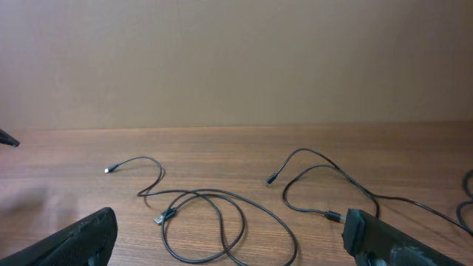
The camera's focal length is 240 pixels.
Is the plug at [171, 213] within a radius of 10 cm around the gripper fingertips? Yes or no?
no
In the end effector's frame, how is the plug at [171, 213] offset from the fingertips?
9.5 cm to the left; 18.8 cm down; 20.4 cm forward
